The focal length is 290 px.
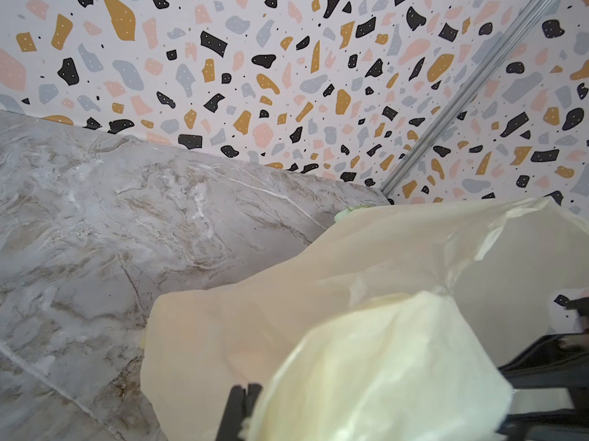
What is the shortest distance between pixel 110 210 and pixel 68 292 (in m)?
0.141

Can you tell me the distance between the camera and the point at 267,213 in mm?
603

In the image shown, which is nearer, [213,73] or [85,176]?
[85,176]

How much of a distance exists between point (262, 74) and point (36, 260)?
1.691 ft

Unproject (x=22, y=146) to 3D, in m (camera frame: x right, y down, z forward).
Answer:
(-0.424, -0.111, 0.393)

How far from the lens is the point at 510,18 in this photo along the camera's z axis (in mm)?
787

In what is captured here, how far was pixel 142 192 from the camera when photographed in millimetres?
462

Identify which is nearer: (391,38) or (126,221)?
(126,221)

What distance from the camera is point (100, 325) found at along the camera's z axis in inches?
11.62

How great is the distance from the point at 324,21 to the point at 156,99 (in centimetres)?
35.9

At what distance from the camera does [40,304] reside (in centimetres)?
27.3

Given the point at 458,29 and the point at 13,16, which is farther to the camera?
the point at 458,29

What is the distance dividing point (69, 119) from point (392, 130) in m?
0.793

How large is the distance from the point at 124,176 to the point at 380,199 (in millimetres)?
729

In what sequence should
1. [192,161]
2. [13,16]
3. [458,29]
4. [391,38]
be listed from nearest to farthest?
[13,16]
[192,161]
[391,38]
[458,29]

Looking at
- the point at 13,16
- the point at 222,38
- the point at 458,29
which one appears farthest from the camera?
the point at 458,29

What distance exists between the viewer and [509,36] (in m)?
0.804

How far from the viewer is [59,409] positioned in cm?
23.0

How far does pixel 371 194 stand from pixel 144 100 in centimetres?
66.5

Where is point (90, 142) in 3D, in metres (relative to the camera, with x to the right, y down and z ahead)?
(-0.368, -0.133, 0.476)

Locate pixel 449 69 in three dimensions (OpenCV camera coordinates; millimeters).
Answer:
(370, -348, 816)

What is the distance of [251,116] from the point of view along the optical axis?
668mm

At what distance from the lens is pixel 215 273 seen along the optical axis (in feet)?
1.412
